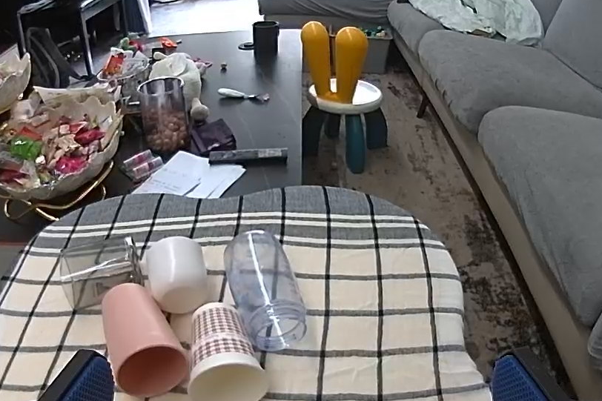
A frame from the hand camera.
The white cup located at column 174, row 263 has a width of 7 centimetres.
